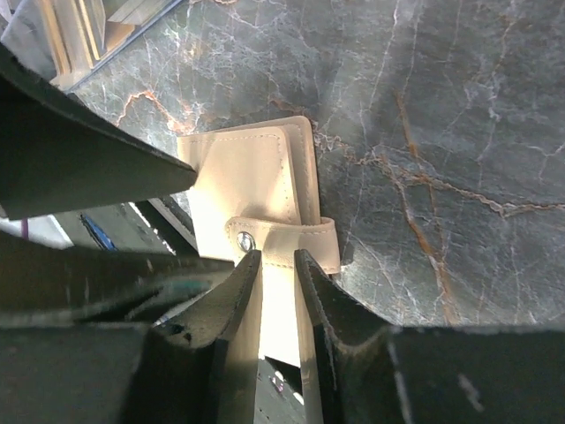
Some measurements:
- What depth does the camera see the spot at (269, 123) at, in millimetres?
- 160 millimetres
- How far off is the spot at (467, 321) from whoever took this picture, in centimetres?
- 12.7 centimetres
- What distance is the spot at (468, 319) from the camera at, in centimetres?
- 12.7 centimetres
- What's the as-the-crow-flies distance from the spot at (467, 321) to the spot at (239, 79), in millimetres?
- 132 millimetres
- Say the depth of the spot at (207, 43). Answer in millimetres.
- 177 millimetres
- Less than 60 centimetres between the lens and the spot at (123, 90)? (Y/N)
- Y
